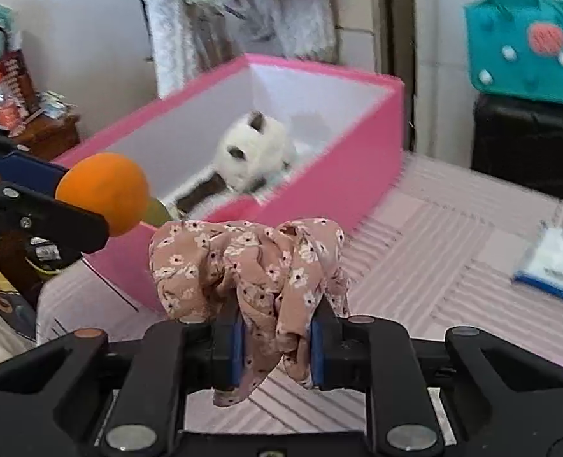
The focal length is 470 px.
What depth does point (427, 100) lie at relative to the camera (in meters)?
1.230

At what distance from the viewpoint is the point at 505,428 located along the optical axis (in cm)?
5.7

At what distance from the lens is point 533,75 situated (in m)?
0.860

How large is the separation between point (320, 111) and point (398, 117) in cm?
10.9

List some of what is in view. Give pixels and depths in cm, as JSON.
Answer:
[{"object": "flowery scrunchie", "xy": [252, 263], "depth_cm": 12.6}]

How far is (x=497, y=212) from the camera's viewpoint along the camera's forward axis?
44.4 centimetres

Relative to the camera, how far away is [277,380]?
1.073 feet

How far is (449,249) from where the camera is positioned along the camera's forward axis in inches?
16.25

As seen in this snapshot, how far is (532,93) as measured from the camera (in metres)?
0.888

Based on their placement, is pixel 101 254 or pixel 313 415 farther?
pixel 101 254

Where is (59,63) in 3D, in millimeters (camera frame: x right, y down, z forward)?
(-752, -550, 1413)

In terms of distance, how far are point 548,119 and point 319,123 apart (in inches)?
24.16

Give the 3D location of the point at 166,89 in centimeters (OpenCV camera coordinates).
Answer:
(-29.2, -35.1, 114.7)

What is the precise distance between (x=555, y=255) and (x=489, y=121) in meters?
0.652

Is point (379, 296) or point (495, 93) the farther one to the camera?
point (495, 93)

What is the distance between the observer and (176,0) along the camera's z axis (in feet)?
3.351

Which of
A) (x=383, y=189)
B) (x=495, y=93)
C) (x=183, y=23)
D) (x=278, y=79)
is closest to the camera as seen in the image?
(x=383, y=189)

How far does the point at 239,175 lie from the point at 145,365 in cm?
40.5
